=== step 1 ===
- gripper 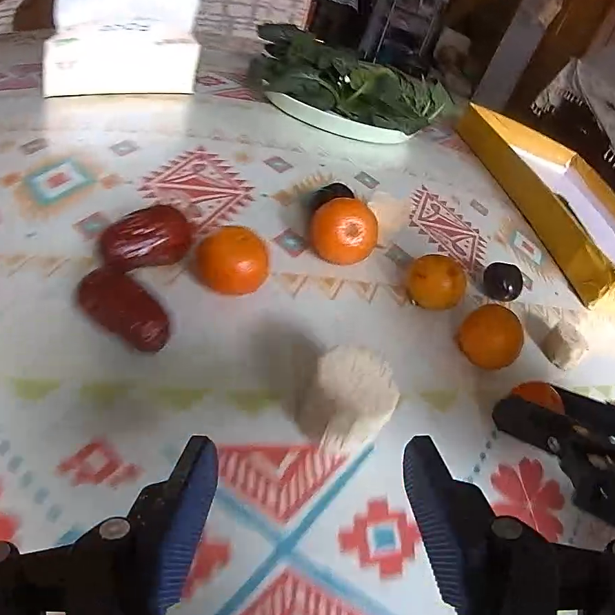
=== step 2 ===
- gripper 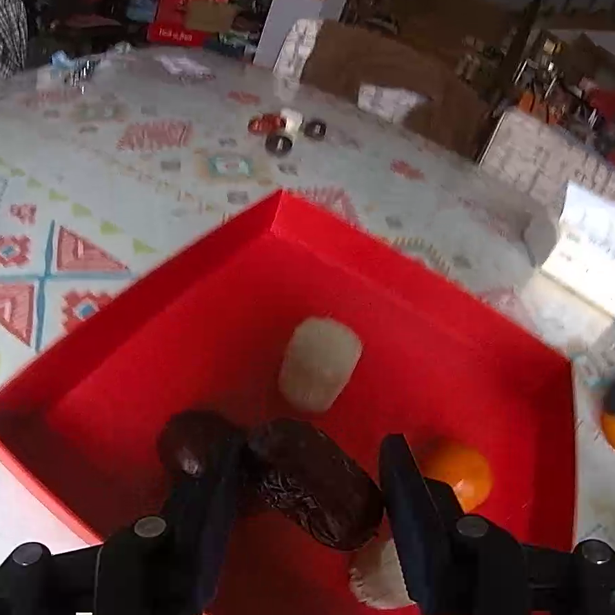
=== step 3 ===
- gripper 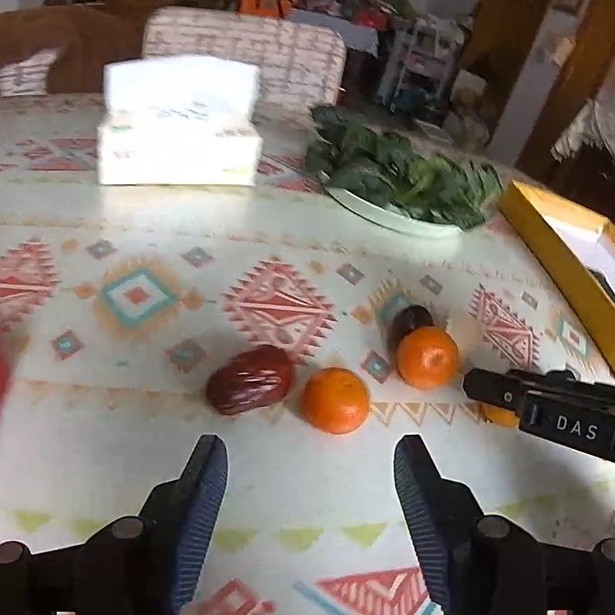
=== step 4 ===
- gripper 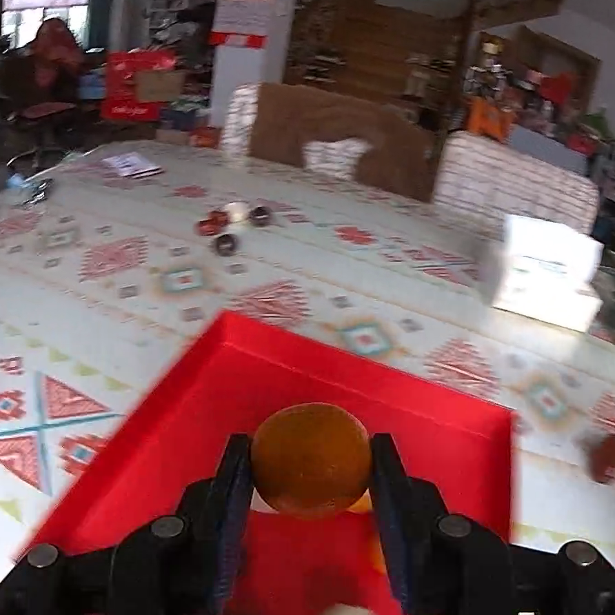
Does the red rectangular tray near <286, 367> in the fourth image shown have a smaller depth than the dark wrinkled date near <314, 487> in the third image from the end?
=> no
